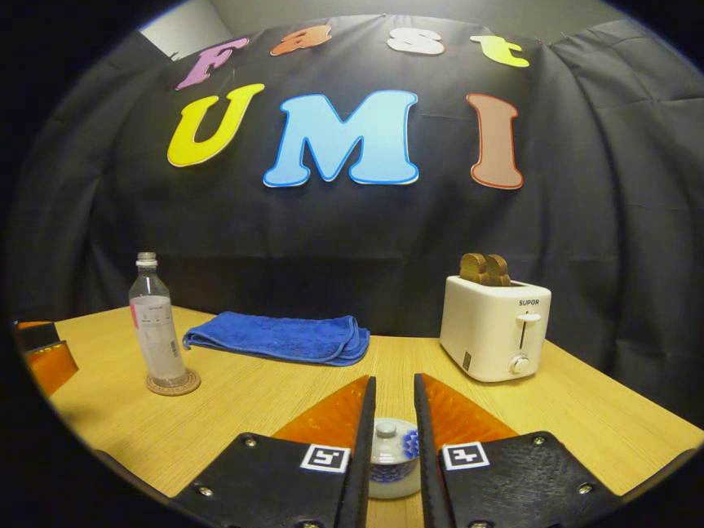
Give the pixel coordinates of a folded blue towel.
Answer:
(276, 337)

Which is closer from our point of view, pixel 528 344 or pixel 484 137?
pixel 528 344

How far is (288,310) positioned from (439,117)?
633 millimetres

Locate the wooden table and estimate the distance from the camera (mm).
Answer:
(252, 406), 264 mm

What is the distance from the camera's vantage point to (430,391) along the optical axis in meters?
0.11

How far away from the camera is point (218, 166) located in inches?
22.28

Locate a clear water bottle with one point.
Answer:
(156, 333)

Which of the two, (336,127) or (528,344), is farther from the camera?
(336,127)

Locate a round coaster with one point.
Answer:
(173,385)

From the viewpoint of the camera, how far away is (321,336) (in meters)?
0.47

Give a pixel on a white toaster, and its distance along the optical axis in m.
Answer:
(495,328), 0.290 m

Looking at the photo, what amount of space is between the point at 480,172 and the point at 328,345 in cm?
52.2

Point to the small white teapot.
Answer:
(391, 464)

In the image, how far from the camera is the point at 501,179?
1.653 feet

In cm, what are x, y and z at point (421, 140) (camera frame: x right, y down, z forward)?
(14.8, -32.1, 51.9)

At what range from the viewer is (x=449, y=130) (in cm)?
51.2

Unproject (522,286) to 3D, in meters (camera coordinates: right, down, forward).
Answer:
(0.240, 0.037, 0.311)

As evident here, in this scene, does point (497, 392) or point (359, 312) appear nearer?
point (497, 392)

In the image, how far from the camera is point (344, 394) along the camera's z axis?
11.8 centimetres

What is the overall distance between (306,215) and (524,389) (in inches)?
21.42

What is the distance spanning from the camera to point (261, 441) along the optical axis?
0.218ft

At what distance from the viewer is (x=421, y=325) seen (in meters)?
0.53

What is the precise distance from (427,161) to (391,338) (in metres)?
0.45
